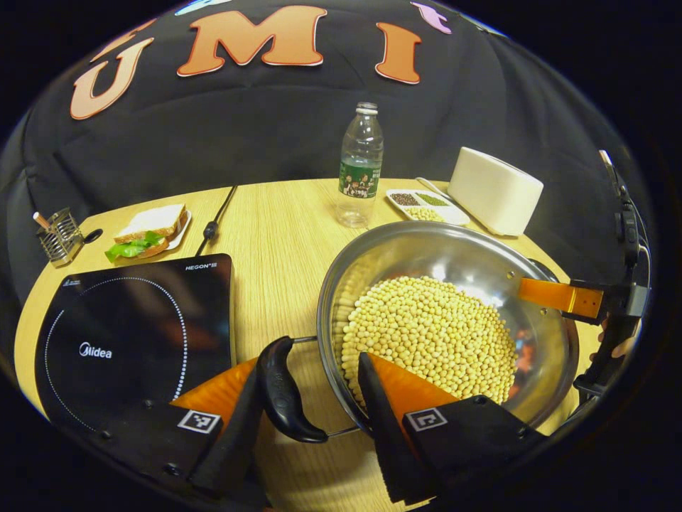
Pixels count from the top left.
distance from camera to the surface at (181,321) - 14.6 cm.
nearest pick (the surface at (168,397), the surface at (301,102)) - The surface at (168,397).
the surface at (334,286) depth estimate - 17.0 cm.
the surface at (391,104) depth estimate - 40.7 cm.
